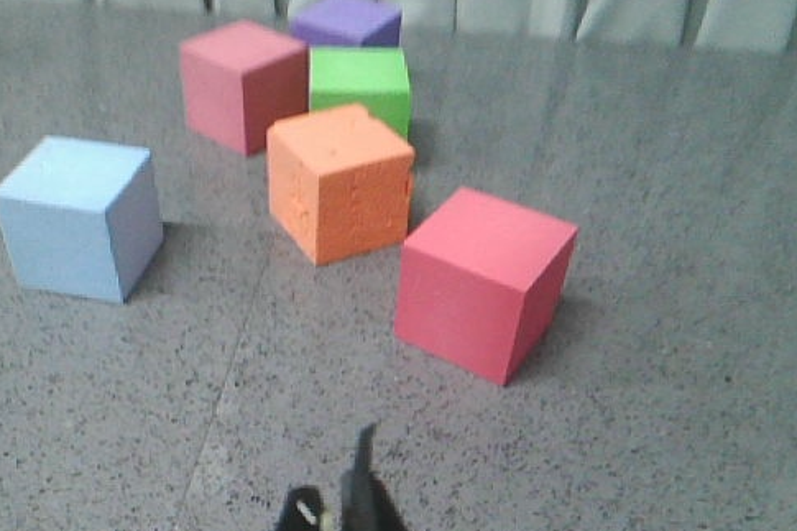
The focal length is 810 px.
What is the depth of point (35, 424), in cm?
36.3
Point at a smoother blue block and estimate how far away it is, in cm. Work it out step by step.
Location: (78, 216)
Edges: (66, 295), (87, 140)
Span in pixels = √((87 - 66)² + (295 - 140)²) = 156 px
Real span ≈ 8.3 cm
Distance = focal length × real span / span in pixels = 810 × 8.3 / 156 = 43.1 cm
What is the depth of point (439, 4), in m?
0.702
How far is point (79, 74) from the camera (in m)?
0.629
